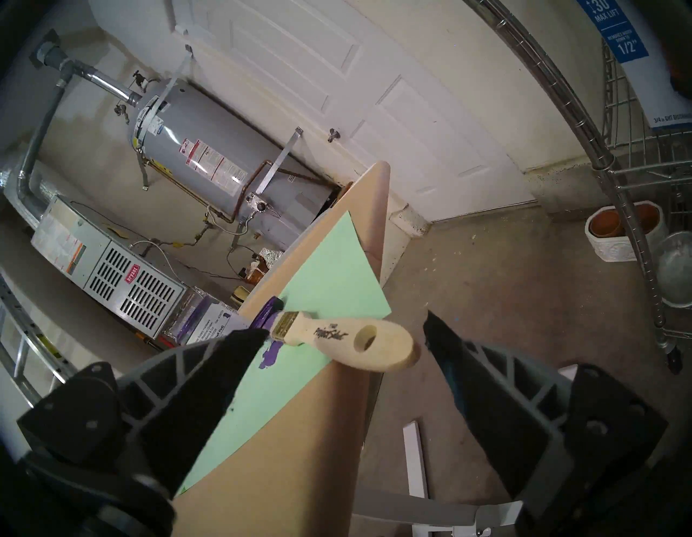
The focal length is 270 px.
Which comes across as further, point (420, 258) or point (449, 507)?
point (420, 258)

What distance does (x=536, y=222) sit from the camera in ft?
3.335

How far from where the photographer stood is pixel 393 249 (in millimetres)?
1862

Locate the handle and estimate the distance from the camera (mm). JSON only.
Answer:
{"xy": [360, 339], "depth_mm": 100}

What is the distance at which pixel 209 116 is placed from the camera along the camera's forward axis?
1.629 metres

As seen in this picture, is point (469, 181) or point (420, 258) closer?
point (469, 181)

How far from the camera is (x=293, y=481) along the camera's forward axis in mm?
89

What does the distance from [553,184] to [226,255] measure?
2.198 m

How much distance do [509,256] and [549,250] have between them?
17.2cm

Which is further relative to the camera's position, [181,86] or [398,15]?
[181,86]

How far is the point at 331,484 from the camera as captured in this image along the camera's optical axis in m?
0.083

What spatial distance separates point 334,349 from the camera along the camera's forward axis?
0.108 meters

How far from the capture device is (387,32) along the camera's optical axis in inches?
29.54

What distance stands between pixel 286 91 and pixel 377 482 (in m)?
1.880

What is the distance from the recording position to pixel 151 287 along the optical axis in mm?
1379

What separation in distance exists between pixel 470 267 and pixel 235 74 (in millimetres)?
1682

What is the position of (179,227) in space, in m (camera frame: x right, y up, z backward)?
(-1.328, 0.276, -2.031)

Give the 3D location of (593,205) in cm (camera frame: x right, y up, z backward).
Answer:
(87.1, 19.3, -77.1)
